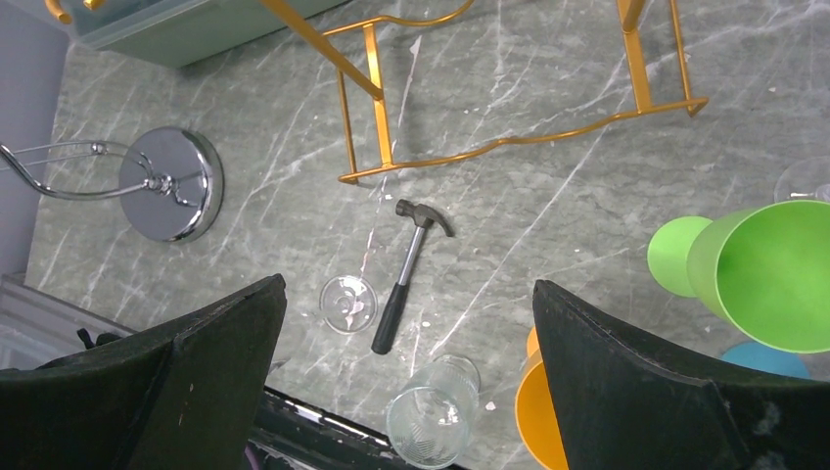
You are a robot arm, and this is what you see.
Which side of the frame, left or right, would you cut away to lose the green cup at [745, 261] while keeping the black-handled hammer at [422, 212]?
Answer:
right
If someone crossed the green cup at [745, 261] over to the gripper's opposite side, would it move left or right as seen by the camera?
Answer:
left
